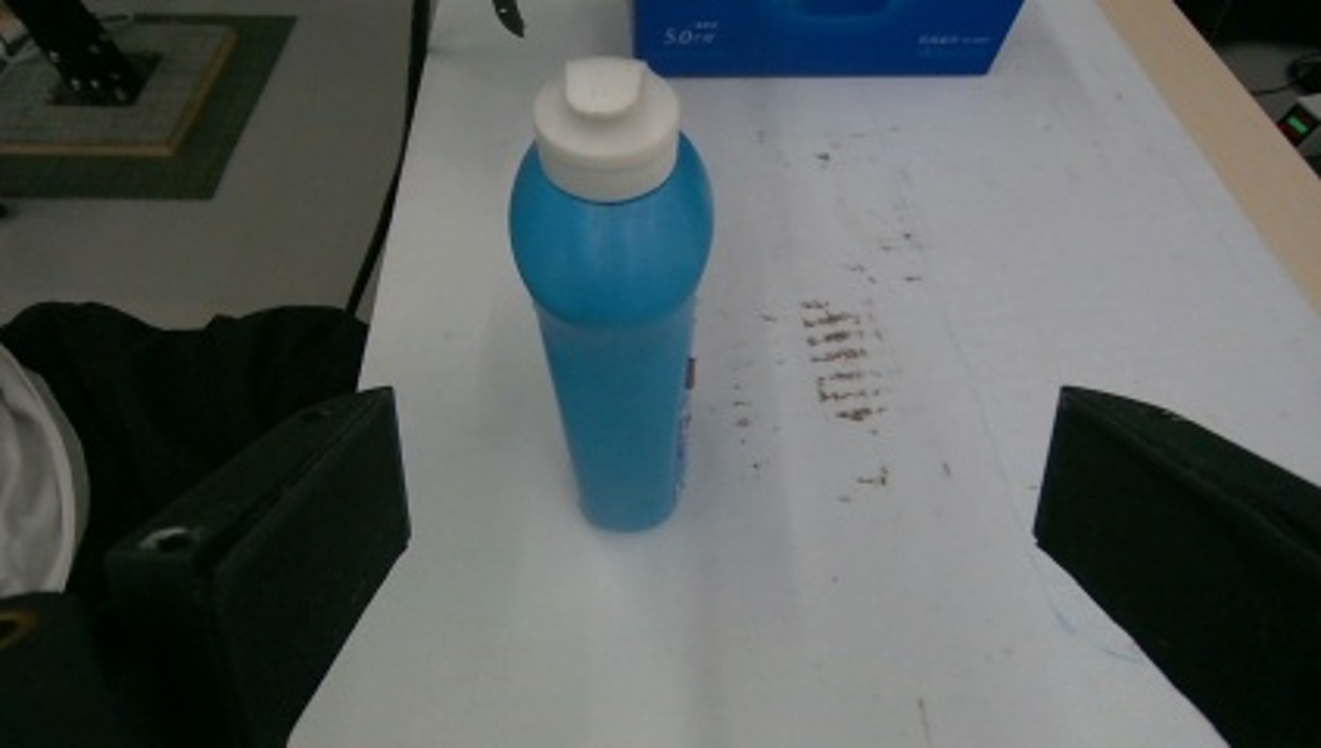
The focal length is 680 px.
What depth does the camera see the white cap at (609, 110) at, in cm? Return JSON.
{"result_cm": 13.7}
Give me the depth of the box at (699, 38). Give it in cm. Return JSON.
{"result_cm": 43.4}
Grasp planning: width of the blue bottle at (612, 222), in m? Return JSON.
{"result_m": 0.040}
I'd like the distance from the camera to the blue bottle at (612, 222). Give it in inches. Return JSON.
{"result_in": 6.1}
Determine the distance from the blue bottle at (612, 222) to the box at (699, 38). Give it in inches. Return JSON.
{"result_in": 13.2}
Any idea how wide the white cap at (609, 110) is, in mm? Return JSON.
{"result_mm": 30}
